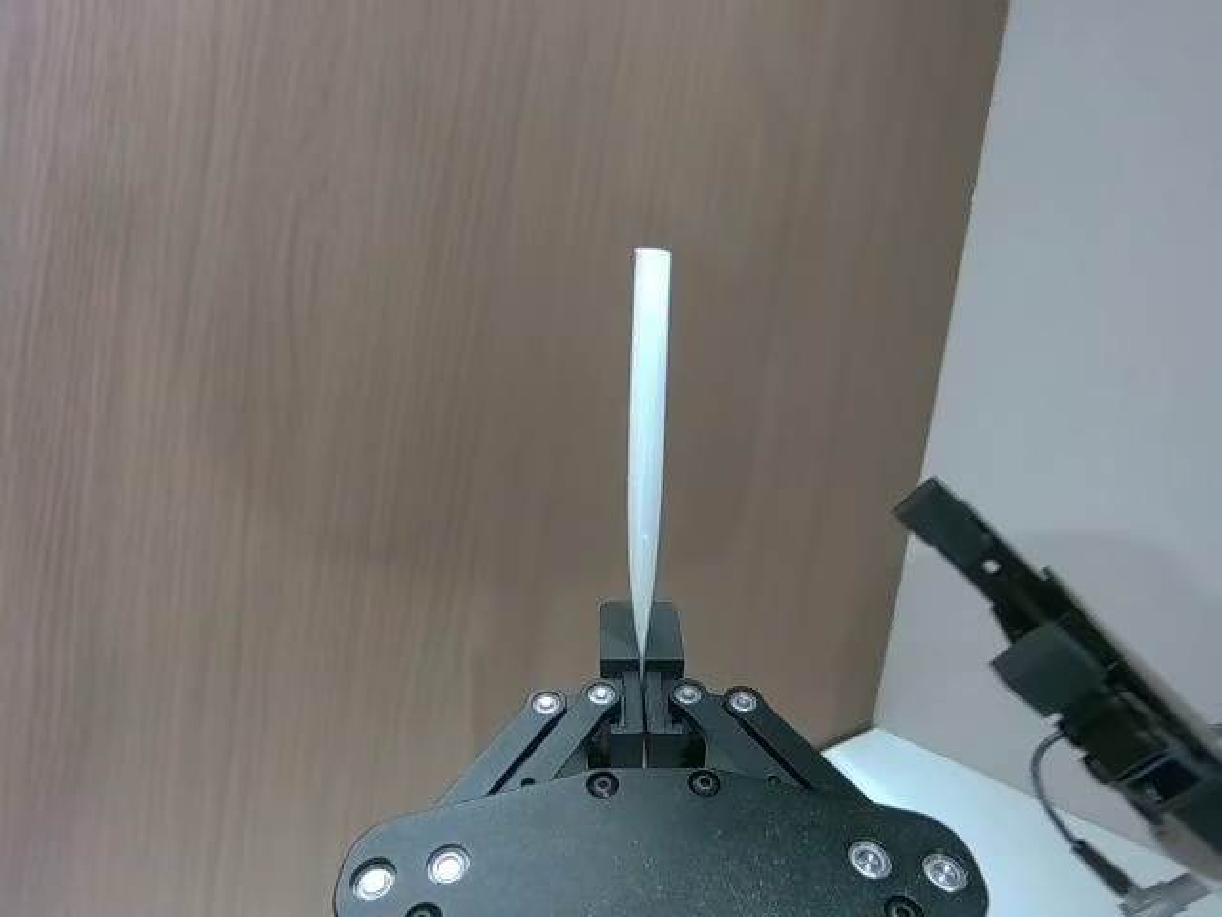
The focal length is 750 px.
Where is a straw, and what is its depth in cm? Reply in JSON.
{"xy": [650, 449], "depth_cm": 16.1}
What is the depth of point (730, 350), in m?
0.521
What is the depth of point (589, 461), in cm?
45.1
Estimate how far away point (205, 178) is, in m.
0.284
